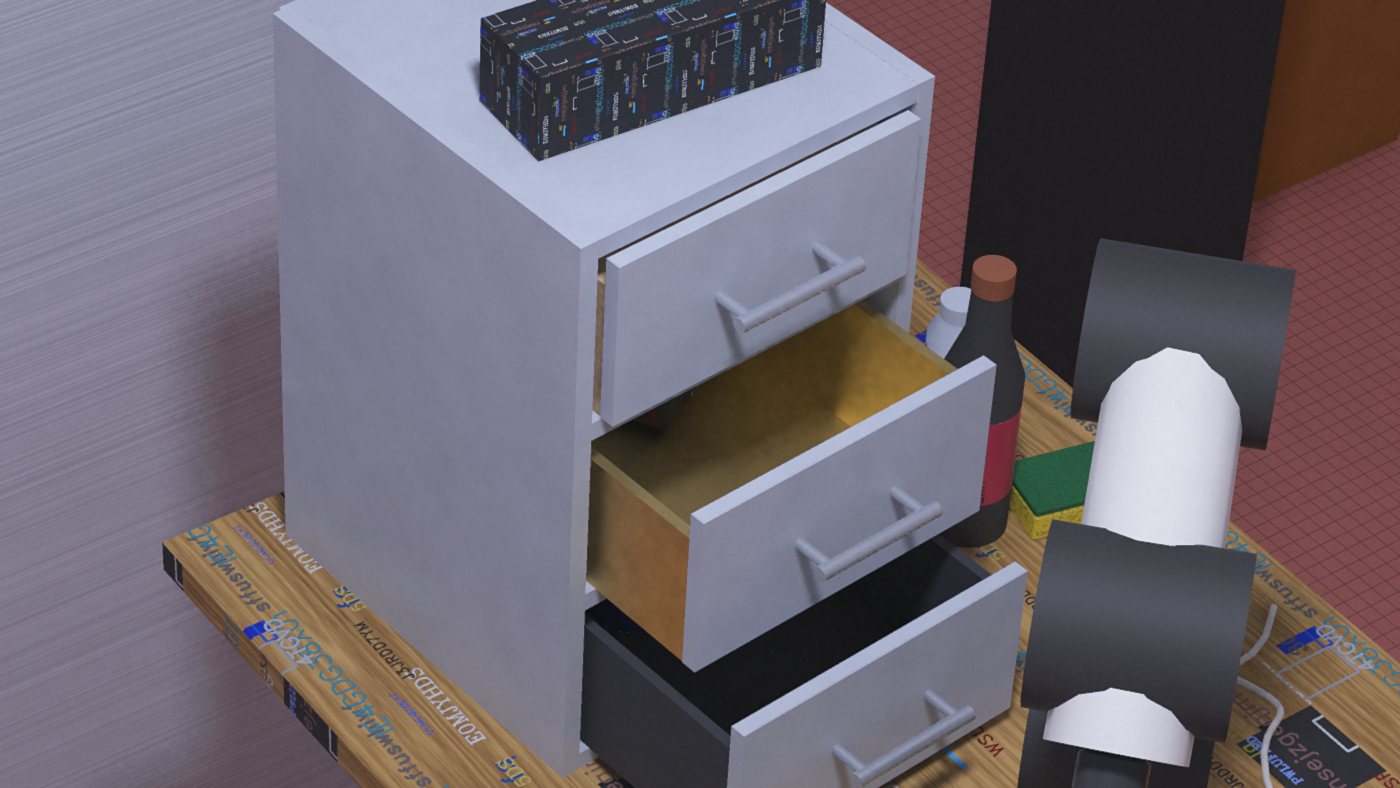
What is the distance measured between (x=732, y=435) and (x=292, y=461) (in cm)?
31.9

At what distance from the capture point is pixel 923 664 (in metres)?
2.70

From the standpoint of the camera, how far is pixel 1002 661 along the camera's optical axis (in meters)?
2.77

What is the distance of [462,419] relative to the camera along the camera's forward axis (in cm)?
266.8

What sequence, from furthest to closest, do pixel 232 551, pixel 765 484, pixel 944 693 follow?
pixel 232 551, pixel 944 693, pixel 765 484

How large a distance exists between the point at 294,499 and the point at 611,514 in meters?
0.36

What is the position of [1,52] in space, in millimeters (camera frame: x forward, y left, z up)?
(2991, 506, 247)

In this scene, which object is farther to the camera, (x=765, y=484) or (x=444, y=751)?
(x=444, y=751)

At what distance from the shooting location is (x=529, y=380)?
2582 millimetres

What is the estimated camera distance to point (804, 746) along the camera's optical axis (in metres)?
2.65

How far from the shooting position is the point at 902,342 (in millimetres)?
2716

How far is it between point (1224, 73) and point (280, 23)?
66.86 inches

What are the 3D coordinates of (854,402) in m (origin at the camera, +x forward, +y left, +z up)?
(2.787, -0.104, -0.006)

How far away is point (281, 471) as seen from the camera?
134.85 inches

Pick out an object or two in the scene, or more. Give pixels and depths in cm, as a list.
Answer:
- box [633,62]: 253.2 cm

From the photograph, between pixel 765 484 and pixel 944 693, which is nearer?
pixel 765 484

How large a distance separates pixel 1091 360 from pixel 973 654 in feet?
1.28

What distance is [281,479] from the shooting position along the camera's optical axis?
3.43 m
